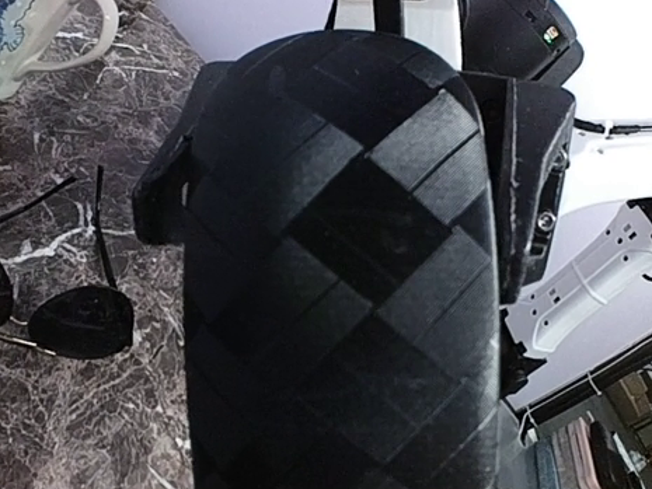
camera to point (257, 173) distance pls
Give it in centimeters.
8.7
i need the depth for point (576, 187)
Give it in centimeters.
28.5
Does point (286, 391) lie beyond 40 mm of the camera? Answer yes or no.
yes
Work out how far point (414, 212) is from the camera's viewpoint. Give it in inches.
3.3
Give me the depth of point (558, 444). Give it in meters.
0.719
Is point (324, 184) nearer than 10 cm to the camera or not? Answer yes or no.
yes
